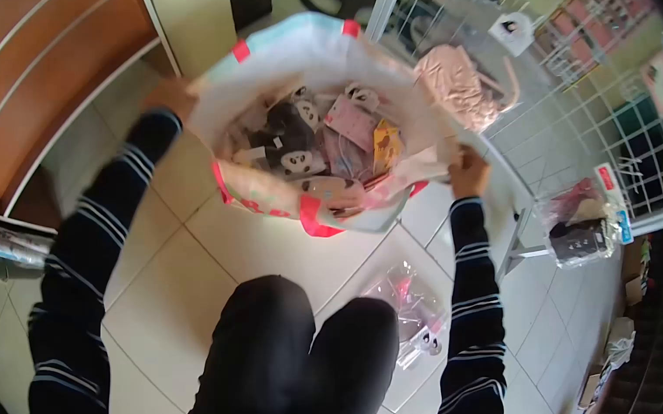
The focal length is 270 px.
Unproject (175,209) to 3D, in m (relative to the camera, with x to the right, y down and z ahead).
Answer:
(-0.380, 0.003, 0.579)

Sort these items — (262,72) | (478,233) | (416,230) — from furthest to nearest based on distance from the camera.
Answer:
(416,230) > (262,72) > (478,233)

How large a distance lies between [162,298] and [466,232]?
662 millimetres

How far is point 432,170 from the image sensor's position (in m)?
0.426

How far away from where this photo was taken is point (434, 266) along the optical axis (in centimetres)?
69.5

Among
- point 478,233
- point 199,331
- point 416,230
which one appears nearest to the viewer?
point 478,233

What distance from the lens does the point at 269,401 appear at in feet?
1.010

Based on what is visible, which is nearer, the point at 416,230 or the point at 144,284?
the point at 144,284

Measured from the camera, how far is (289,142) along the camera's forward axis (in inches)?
21.00

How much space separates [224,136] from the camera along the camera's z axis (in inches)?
20.23

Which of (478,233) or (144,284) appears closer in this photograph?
(478,233)

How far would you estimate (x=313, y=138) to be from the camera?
553mm

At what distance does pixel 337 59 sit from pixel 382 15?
0.158 meters

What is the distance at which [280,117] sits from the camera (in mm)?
539

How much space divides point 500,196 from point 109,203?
105.3cm

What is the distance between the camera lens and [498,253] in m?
0.843

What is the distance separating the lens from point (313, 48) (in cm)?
44.0

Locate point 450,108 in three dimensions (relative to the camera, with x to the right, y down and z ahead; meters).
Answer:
(0.243, -0.196, 0.475)

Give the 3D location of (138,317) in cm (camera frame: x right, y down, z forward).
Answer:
(-47.6, 27.8, 50.1)

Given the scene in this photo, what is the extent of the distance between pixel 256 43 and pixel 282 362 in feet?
1.560

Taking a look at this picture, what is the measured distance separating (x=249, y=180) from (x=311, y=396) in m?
0.329

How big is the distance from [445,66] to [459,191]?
0.249 meters
